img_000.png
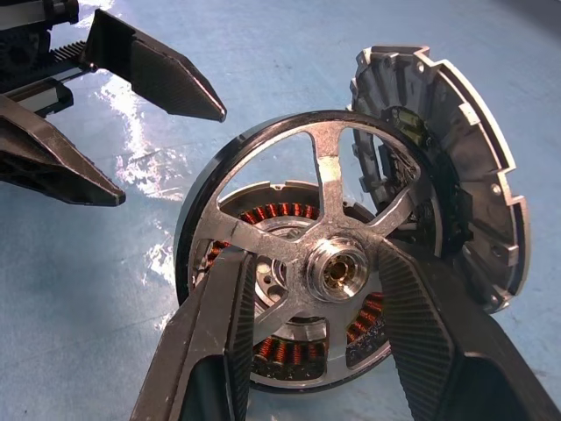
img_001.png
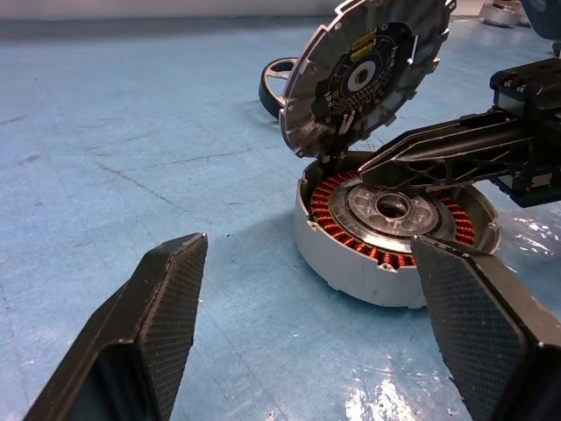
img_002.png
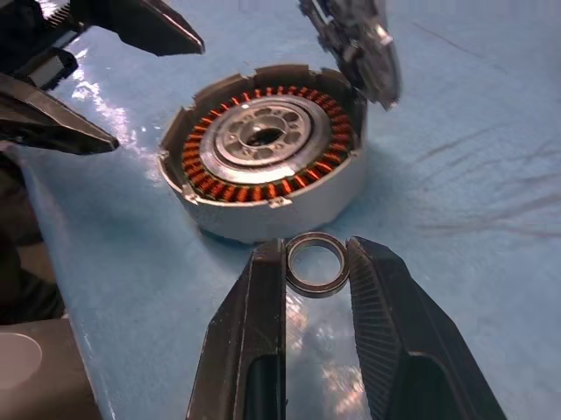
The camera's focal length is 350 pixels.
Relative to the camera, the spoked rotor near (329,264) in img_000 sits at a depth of 9cm.
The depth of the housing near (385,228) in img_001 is 16cm.
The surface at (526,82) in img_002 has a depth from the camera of 19cm.
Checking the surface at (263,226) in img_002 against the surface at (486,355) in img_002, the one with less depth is the surface at (486,355) in img_002.
